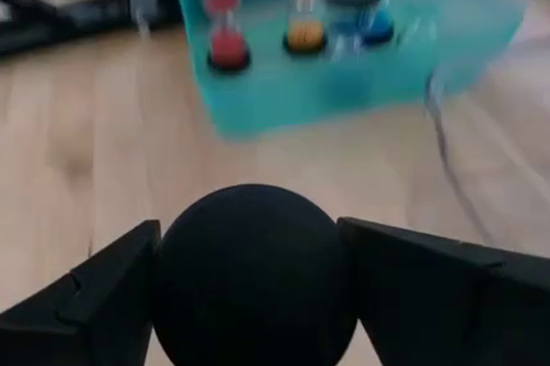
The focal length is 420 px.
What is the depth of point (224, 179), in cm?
33.7
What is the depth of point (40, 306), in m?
0.062
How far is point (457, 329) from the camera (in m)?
0.062
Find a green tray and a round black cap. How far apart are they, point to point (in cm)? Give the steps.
Green tray: pixel (459, 21), depth ≈ 32.1 cm
Round black cap: pixel (255, 300), depth ≈ 8.7 cm
Gap across the image ≈ 23.0 cm
Depth gap = 32.1 − 8.7 = 23.4 cm
Straight-line distance = √(gap across the image² + depth gap²) = √(23.0² + 23.4²) = 32.8 cm
